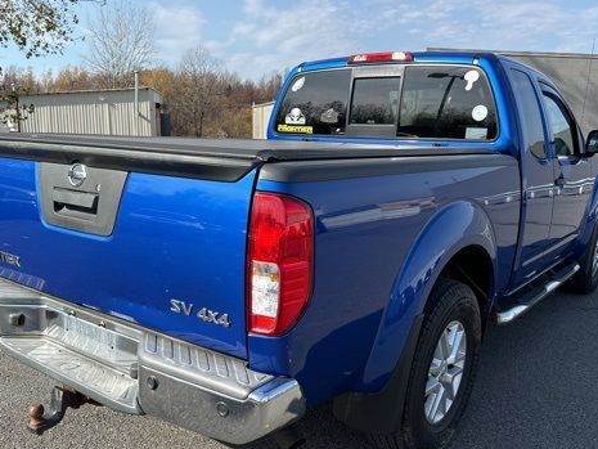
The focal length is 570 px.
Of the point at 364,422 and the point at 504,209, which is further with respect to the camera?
the point at 504,209

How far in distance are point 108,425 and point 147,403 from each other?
1155 millimetres

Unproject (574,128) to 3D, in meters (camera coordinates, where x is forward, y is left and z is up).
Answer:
(5.01, -2.36, 0.82)

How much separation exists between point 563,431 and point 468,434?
548 mm

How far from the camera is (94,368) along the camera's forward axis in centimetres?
239

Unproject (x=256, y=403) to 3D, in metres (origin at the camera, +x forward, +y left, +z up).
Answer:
(1.85, 0.14, -0.60)

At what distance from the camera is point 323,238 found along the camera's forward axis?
6.47ft

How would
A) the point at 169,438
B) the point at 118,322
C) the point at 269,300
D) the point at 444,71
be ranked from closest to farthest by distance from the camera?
the point at 269,300 → the point at 118,322 → the point at 169,438 → the point at 444,71

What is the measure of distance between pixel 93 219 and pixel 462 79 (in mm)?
2692

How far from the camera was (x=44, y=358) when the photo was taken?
249cm

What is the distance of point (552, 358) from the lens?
13.9 feet

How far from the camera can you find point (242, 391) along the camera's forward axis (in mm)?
1879

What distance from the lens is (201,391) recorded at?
76.7 inches

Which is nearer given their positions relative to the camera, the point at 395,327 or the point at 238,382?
the point at 238,382

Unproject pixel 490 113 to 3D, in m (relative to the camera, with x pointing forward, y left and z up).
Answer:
(3.77, -1.24, 0.71)

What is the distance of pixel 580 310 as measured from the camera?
17.9ft

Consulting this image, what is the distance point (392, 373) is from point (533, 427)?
1.33 metres

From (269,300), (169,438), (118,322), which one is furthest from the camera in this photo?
(169,438)

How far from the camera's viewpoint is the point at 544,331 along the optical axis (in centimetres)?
484

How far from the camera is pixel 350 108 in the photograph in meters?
4.45

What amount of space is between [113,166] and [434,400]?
75.0 inches

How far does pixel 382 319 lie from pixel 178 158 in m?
1.03
